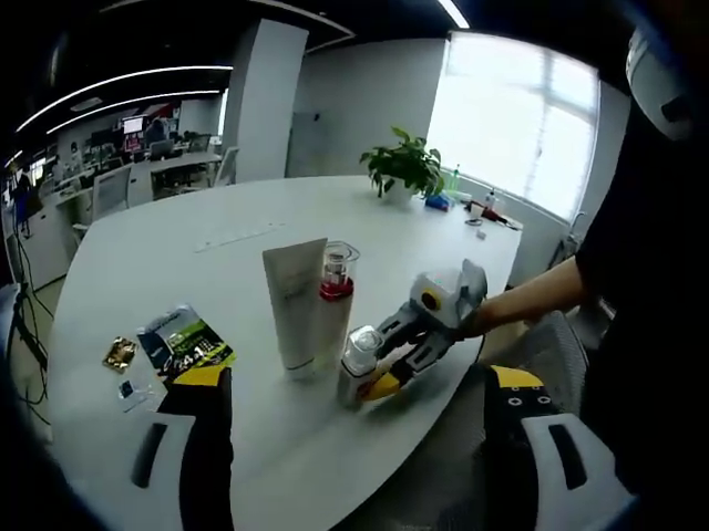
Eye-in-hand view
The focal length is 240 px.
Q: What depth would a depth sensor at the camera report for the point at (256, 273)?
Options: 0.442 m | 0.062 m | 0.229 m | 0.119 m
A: 0.442 m
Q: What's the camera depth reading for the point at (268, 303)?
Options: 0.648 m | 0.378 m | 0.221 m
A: 0.378 m
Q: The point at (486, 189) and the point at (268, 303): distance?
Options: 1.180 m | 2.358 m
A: 2.358 m
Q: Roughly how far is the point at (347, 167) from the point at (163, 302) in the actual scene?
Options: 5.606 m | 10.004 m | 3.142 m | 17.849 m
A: 3.142 m
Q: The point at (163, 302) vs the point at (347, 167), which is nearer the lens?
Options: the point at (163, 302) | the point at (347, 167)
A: the point at (163, 302)
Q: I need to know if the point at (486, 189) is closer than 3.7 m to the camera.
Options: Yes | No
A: Yes
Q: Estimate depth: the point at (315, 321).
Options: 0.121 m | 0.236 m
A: 0.236 m
